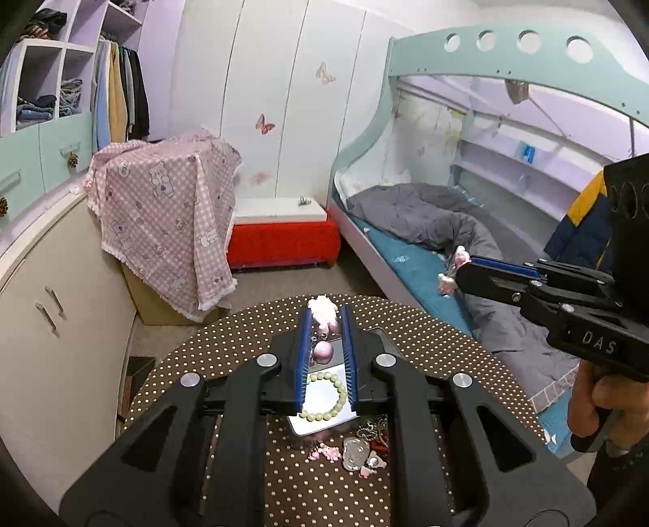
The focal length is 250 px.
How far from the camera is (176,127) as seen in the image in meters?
1.169

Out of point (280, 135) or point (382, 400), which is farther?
point (280, 135)

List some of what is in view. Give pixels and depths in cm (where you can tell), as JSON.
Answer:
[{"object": "red bench", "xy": [280, 243], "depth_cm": 144.9}, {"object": "box", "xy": [140, 296], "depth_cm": 91.3}, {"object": "cream cabinet", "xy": [53, 324]}, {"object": "grey quilt", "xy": [426, 219], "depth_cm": 123.4}, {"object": "round brown polka-dot table", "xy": [243, 336], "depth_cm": 32.3}, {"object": "round pink bead", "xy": [323, 352], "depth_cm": 11.3}]

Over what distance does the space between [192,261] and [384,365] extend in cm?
96.6

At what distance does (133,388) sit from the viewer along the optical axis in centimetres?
70.8

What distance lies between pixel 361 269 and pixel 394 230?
0.529 metres

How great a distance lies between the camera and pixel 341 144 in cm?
159.4

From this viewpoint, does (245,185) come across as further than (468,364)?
Yes

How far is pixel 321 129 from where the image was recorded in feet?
4.909

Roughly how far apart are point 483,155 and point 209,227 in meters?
1.992

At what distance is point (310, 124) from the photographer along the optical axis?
1.459 m

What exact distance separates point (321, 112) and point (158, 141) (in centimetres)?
102.0

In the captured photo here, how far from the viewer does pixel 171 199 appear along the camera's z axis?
75.7cm

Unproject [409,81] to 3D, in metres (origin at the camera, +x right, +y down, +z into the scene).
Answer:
(0.589, -1.195, 1.398)

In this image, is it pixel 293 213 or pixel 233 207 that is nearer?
pixel 233 207

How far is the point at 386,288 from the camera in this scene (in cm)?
112.4

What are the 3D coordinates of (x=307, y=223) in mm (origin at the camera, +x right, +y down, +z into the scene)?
(-107, -157, 1444)

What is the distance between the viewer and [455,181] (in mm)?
2001
